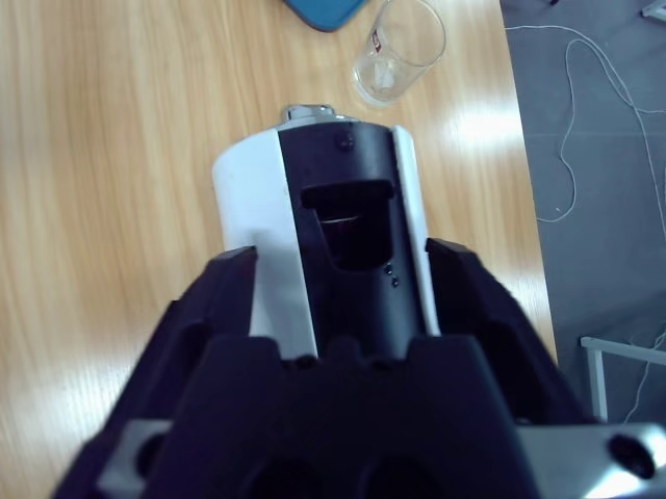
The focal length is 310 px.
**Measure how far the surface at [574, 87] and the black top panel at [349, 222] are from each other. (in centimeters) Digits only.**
208.8

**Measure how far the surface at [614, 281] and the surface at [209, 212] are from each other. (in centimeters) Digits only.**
206.7

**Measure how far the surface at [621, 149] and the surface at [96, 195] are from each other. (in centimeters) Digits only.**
234.5

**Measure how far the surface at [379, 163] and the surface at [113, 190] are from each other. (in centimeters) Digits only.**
27.3

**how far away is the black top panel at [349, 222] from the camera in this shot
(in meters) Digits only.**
0.130

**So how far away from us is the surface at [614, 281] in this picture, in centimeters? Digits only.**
162.7

